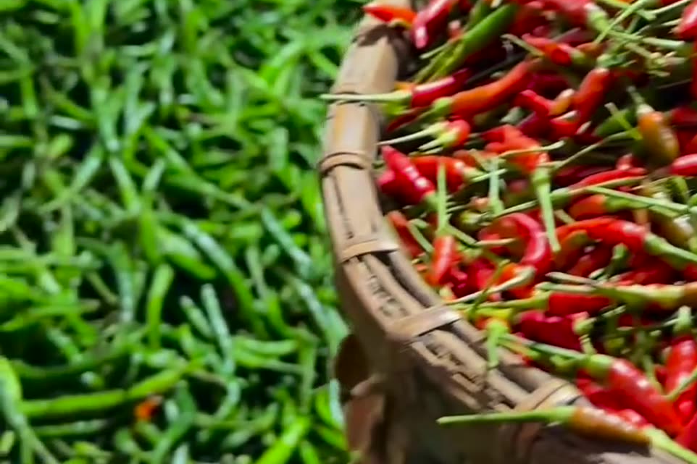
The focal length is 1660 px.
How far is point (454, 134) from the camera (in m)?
0.580
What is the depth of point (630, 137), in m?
0.537
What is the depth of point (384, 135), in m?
0.608
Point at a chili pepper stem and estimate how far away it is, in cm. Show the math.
Position in the image: (545, 205)
Opposite edges: (538, 168), (555, 252)
Apparent size = √((555 − 538)² + (252 − 168)²) = 86 px
Actual size ≈ 2.7 cm
Distance from the camera = focal length × actual size / apparent size = 1660 × 2.7 / 86 = 52.1 cm
